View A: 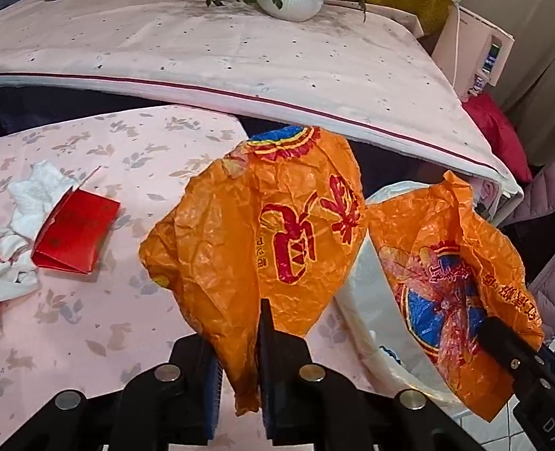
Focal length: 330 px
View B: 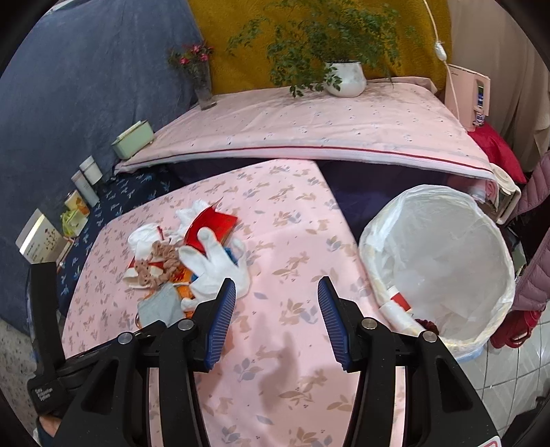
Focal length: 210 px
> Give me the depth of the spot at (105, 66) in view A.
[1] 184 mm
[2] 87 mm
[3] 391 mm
3
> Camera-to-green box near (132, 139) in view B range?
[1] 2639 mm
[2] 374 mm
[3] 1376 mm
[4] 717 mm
4
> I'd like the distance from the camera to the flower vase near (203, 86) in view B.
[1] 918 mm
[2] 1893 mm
1
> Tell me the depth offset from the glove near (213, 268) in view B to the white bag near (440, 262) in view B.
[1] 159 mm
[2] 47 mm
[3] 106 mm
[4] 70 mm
3
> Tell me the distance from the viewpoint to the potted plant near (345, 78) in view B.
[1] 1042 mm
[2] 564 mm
2
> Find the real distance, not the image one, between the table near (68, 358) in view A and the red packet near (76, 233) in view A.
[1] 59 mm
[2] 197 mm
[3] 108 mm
3
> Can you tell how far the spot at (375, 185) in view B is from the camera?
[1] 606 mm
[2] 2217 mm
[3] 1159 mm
1
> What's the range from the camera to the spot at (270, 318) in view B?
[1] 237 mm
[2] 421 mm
1
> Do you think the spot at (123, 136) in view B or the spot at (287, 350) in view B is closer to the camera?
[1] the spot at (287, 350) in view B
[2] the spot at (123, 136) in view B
1
